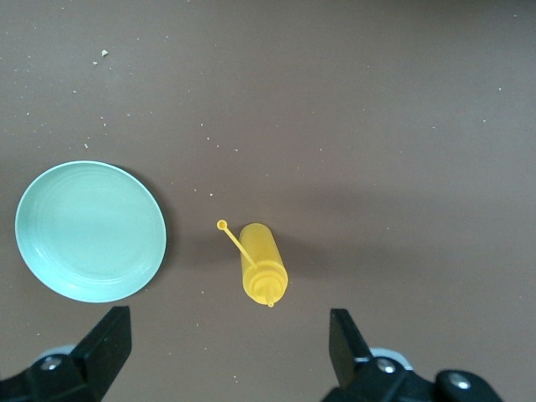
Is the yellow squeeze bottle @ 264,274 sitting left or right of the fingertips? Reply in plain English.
I'd say right.
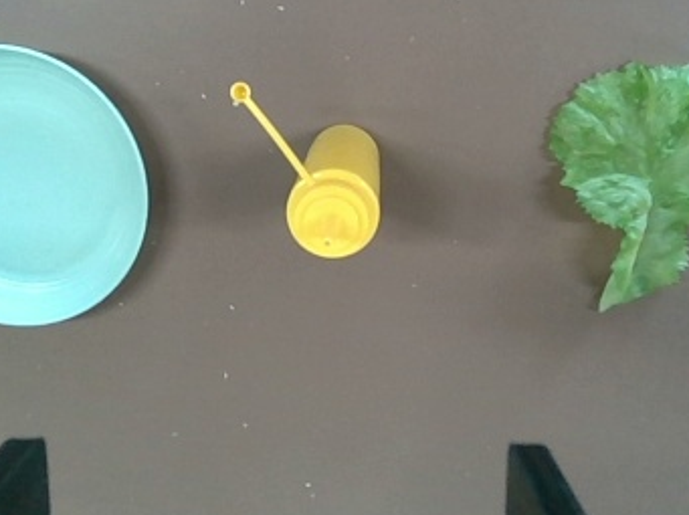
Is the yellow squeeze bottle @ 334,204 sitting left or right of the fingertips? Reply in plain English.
I'd say right.
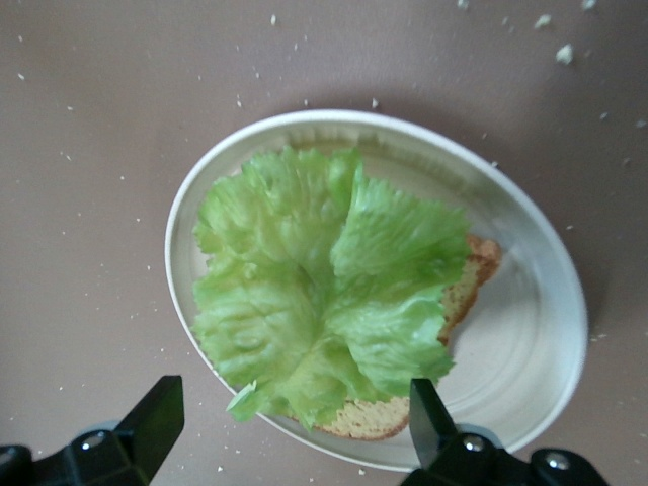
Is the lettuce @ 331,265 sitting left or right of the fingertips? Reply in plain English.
I'd say right.
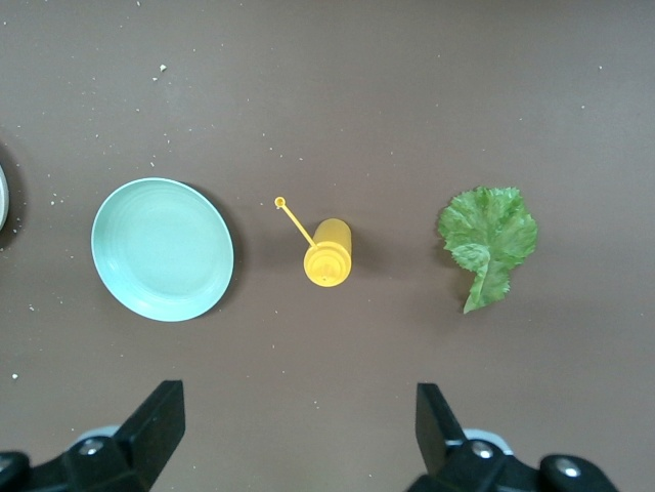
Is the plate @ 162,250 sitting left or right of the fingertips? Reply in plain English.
I'd say left.
